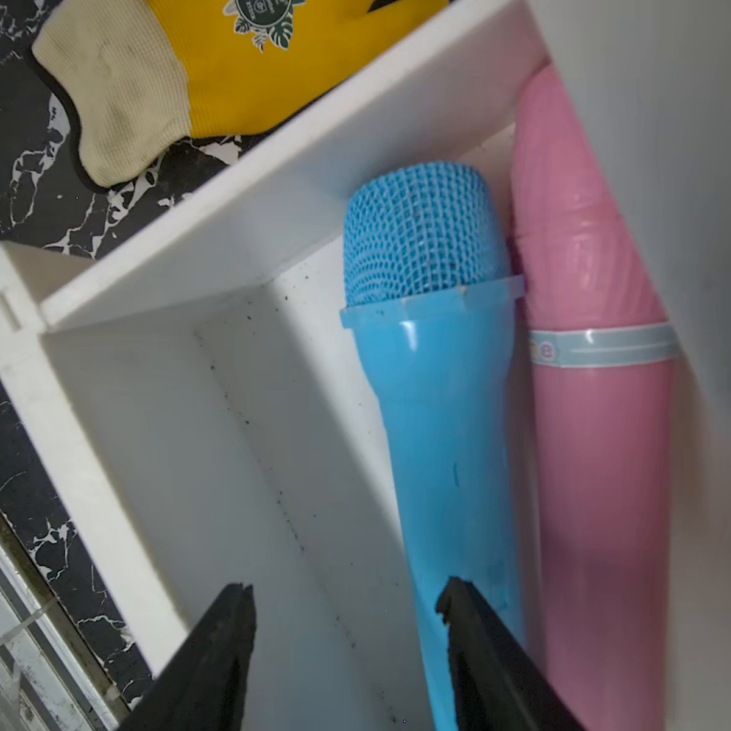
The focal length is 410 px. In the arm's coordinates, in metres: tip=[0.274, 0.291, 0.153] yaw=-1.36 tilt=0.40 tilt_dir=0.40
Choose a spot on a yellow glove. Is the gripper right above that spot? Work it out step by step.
Yellow glove: at (166, 69)
Going straight down, the gripper lands at: (377, 498)
Error right in the image ≈ -0.108 m
Error up in the image ≈ 0.181 m
Image right, in the arm's axes = (cos(yaw), sin(yaw)) = (cos(-1.36), sin(-1.36)) = (0.209, -0.978)
Image up, in the arm's axes = (-sin(yaw), cos(yaw)) = (0.978, 0.209)
Move = error right × image right + error up × image up = -0.108 × (0.209, -0.978) + 0.181 × (0.978, 0.209) = (0.154, 0.143) m
Target = tip + move = (0.274, 0.291) + (0.154, 0.143) = (0.428, 0.434) m
Distance to move = √(0.154² + 0.143²) = 0.210 m
Lined up (within 0.02 m)? 0.210 ≥ 0.02, so no
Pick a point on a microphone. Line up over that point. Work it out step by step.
Microphone: at (605, 348)
Going straight down, the gripper lands at: (377, 498)
Error right in the image ≈ 0.059 m
Error up in the image ≈ 0.056 m
Image right, in the arm's axes = (cos(yaw), sin(yaw)) = (cos(-1.36), sin(-1.36)) = (0.209, -0.978)
Image up, in the arm's axes = (-sin(yaw), cos(yaw)) = (0.978, 0.209)
Move = error right × image right + error up × image up = 0.059 × (0.209, -0.978) + 0.056 × (0.978, 0.209) = (0.067, -0.046) m
Target = tip + move = (0.274, 0.291) + (0.067, -0.046) = (0.341, 0.245) m
Distance to move = √(0.067² + (-0.046)²) = 0.081 m
Lined up before the move (within 0.02 m)? 0.081 ≥ 0.02, so no
